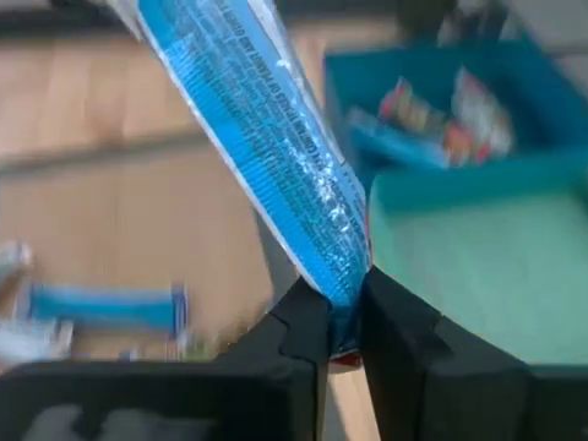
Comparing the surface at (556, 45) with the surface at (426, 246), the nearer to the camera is the surface at (426, 246).
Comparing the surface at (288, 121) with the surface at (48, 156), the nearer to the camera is the surface at (288, 121).
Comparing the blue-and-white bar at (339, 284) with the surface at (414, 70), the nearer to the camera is the blue-and-white bar at (339, 284).
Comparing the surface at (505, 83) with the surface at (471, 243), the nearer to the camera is the surface at (471, 243).
